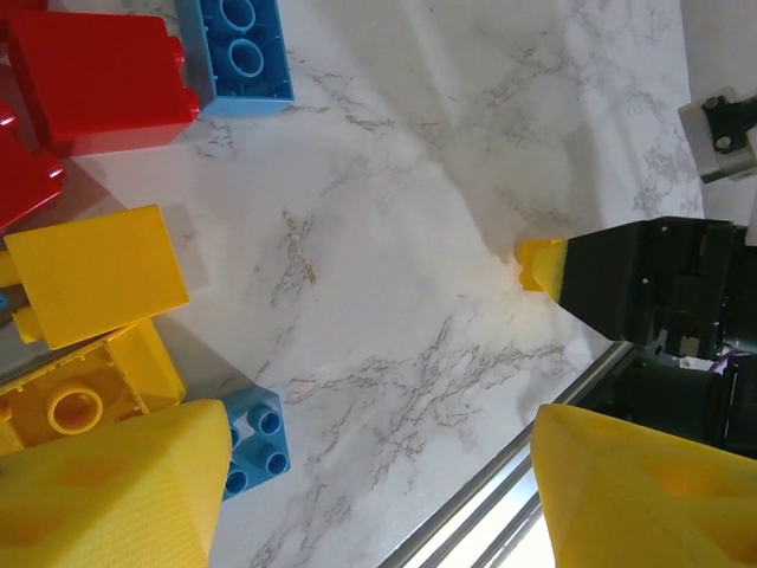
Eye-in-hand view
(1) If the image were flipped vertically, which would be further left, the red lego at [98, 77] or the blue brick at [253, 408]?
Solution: the red lego
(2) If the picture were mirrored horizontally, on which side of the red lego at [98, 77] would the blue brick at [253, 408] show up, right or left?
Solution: left
